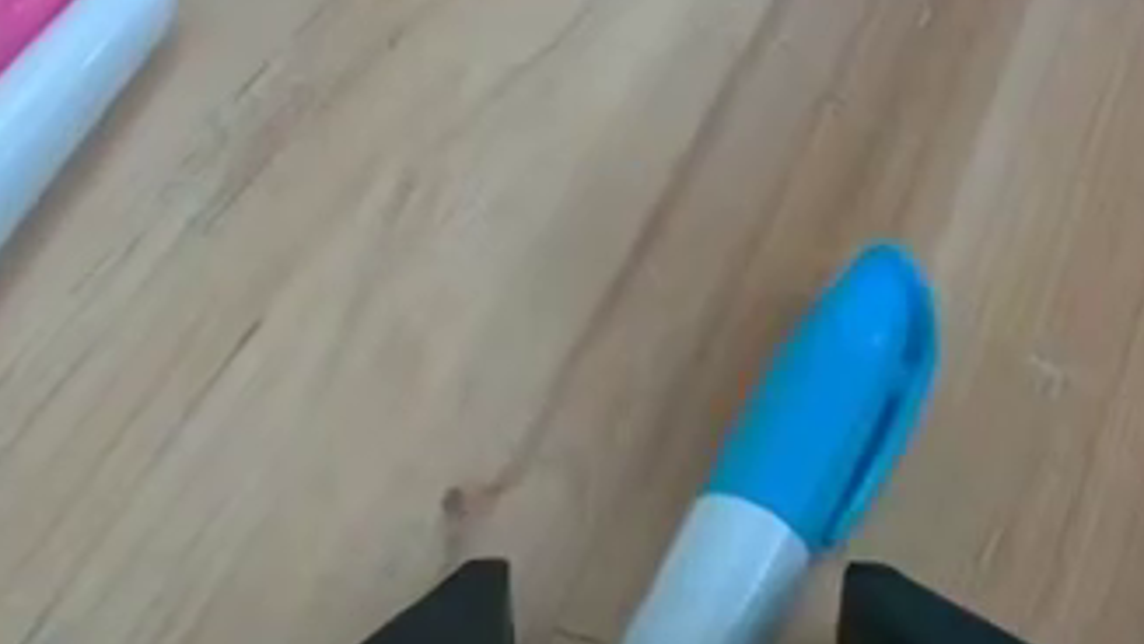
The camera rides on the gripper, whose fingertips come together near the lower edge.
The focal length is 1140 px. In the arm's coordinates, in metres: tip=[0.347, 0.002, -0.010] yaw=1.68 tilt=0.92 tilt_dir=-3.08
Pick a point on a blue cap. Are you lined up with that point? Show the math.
Blue cap: at (820, 411)
Spot straight below the gripper: (683, 622)
Gap right in the image ~ 0.014 m
Gap up in the image ~ 0.021 m
Image right, in the arm's axes = (cos(yaw), sin(yaw)) = (cos(1.68), sin(1.68)) = (-0.109, 0.994)
Image up, in the arm's axes = (-sin(yaw), cos(yaw)) = (-0.994, -0.109)
Move = gap right * image right + gap up * image up = 0.014 * (-0.109, 0.994) + 0.021 * (-0.994, -0.109) = (-0.022, 0.012) m
New position = tip + move = (0.347, 0.002) + (-0.022, 0.012) = (0.325, 0.014) m
Distance to move = sqrt((-0.022)**2 + 0.012**2) = 0.025 m
Lined up (within 0.02 m)? 0.025 >= 0.02, so no
